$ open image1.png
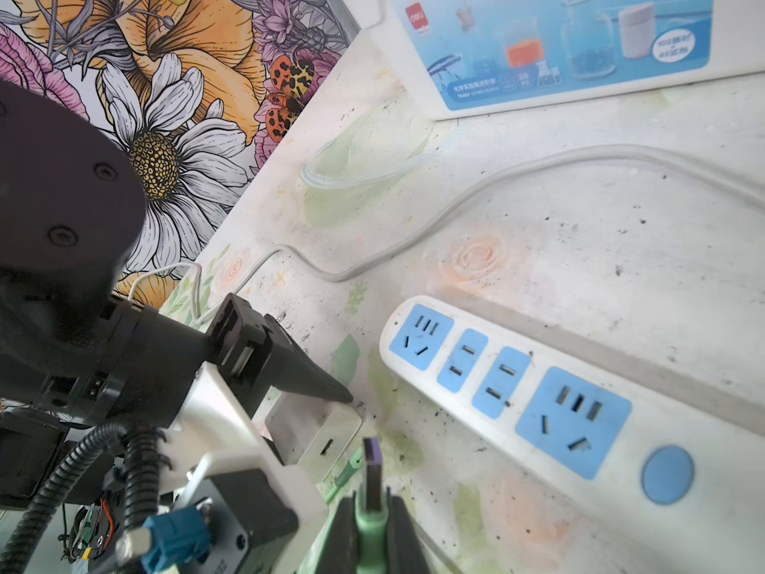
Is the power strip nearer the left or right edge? right
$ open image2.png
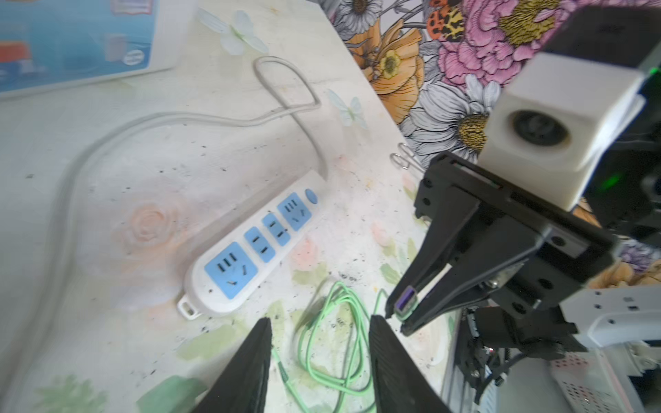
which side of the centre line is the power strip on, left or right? left
